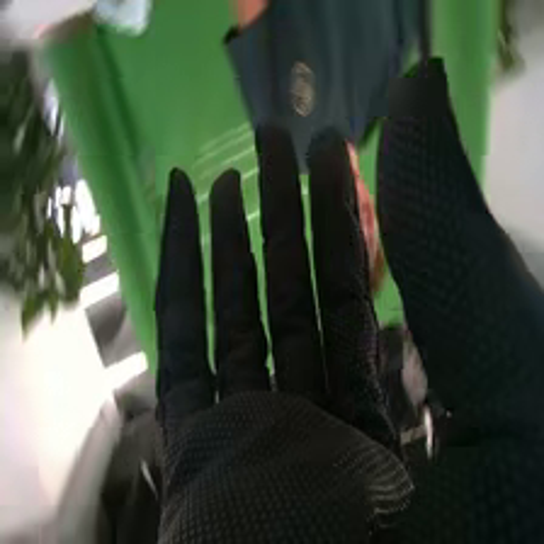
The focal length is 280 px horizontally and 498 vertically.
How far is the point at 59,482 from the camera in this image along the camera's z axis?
7.825 ft

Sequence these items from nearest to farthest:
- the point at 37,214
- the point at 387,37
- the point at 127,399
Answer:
the point at 387,37, the point at 37,214, the point at 127,399

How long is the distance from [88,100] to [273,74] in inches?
35.27

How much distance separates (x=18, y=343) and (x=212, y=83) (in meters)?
2.260

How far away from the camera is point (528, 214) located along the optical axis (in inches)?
113.36

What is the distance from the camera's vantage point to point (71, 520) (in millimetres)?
2419

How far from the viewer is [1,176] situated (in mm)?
2096

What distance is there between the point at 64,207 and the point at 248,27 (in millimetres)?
2313

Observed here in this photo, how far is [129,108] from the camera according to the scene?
3.982 feet

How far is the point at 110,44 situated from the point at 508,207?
3672mm

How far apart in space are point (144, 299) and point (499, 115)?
337.1 centimetres

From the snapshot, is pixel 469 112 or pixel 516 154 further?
pixel 516 154

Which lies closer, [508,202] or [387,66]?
[387,66]

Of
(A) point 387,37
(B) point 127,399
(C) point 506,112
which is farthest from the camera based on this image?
(B) point 127,399

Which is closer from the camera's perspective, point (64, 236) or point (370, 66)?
point (370, 66)

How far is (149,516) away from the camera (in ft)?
8.946

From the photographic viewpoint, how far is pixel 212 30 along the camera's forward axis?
1186 mm

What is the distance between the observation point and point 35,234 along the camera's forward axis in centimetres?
221.2

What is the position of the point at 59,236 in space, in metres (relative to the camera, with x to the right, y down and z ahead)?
(-1.795, -0.158, 2.267)

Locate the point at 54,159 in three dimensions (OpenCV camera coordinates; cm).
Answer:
(-176.3, -50.2, 217.8)

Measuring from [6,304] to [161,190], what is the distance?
6.295 feet

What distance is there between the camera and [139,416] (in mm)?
3335

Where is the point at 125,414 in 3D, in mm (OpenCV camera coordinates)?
(-1864, 1007, 3396)
